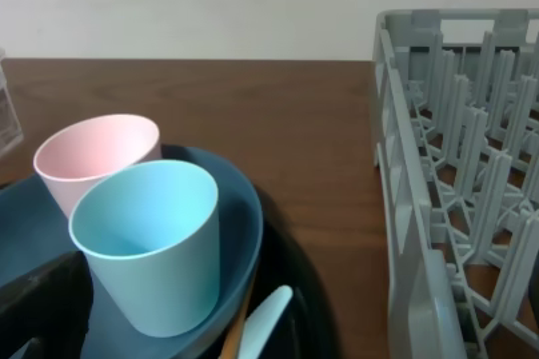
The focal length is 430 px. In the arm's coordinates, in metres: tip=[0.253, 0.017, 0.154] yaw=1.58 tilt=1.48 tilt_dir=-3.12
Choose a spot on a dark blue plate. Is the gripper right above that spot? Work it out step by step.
Dark blue plate: pixel (11, 235)
Spot straight below the gripper: below the picture
Error right in the picture ≈ -0.210 m
Error up in the picture ≈ 0.147 m
Picture right, in the arm's axes = (cos(yaw), sin(yaw)) = (cos(1.58), sin(1.58)) = (-0.009, 1.000)
Picture up, in the arm's axes = (-sin(yaw), cos(yaw)) = (-1.000, -0.009)
Move = error right × picture right + error up × picture up = -0.210 × (-0.009, 1.000) + 0.147 × (-1.000, -0.009) = (-0.145, -0.211) m
Goal = tip + move = (0.253, 0.017) + (-0.145, -0.211) = (0.108, -0.194) m
Length of the move = √((-0.145)² + (-0.211)²) = 0.256 m
Lined up (within 0.02 m)? 0.256 ≥ 0.02, so no
